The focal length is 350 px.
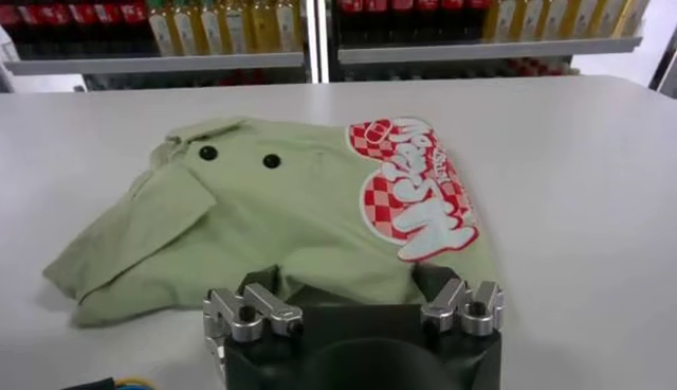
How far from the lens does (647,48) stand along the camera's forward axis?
4.930ft

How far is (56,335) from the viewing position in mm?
199

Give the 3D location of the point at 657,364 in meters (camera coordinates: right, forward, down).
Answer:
(0.156, 0.171, 0.083)

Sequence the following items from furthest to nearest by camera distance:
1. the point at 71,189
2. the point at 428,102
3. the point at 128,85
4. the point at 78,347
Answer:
1. the point at 128,85
2. the point at 428,102
3. the point at 71,189
4. the point at 78,347

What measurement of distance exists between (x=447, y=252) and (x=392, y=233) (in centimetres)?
3.6

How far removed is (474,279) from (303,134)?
0.569 ft

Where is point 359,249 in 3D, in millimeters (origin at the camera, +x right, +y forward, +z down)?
(10, 215, 33)

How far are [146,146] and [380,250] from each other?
30.9cm

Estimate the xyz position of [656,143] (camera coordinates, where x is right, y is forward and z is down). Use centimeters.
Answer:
(32.7, 35.8, -5.5)

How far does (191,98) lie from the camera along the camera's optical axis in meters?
0.512

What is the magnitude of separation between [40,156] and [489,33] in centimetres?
109.0

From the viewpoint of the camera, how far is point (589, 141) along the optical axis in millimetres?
367

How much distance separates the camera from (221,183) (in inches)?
9.55

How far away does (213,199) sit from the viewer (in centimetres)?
23.1

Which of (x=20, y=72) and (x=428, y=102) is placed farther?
(x=20, y=72)

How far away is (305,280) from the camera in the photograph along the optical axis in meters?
0.218

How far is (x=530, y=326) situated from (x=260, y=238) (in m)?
0.169

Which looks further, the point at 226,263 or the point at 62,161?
the point at 62,161

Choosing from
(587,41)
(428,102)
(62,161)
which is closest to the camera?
(62,161)

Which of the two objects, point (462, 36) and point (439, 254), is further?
point (462, 36)

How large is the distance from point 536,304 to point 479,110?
30.2 centimetres

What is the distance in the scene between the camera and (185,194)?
23.1 centimetres

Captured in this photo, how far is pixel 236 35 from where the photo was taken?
1008mm
